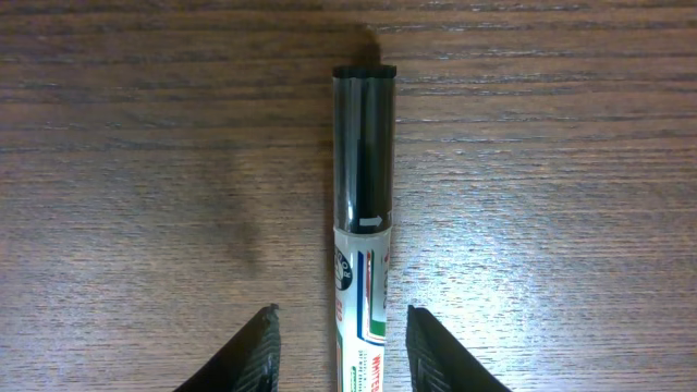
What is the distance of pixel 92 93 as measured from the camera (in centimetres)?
8.8

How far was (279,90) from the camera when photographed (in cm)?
8.9

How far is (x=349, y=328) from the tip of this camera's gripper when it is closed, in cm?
0.6

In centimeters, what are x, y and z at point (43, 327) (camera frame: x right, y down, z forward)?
(-10.1, 4.4, 11.7)

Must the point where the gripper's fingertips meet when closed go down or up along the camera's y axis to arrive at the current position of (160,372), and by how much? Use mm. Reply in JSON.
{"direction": "down", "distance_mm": 29}

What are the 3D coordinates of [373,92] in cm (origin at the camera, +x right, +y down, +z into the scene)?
(0.6, -2.2, 7.6)

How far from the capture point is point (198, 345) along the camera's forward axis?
4.76 inches

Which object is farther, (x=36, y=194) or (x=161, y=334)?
(x=161, y=334)

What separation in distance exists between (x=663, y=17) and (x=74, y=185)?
15.7 cm

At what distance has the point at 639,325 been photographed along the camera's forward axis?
0.120 meters

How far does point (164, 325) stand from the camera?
117mm

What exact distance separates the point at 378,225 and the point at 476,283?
0.152 ft

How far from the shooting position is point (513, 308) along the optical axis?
0.116m

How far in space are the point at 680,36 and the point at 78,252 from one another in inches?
6.79

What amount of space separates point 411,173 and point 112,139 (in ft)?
0.264

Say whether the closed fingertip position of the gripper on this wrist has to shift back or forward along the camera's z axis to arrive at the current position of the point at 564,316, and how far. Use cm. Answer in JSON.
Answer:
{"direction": "forward", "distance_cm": 2.3}

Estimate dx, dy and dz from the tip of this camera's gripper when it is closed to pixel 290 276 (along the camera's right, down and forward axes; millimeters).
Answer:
(-17, -9, 16)

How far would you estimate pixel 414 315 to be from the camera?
86mm

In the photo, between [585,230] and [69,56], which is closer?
[69,56]

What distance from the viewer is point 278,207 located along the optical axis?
0.101 meters

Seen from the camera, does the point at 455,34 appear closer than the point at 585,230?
Yes

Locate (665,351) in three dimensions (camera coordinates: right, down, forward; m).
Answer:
(0.114, 0.056, 0.125)

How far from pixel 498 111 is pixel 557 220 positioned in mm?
39

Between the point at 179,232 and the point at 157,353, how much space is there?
50 mm

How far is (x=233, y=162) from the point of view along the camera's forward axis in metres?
0.096
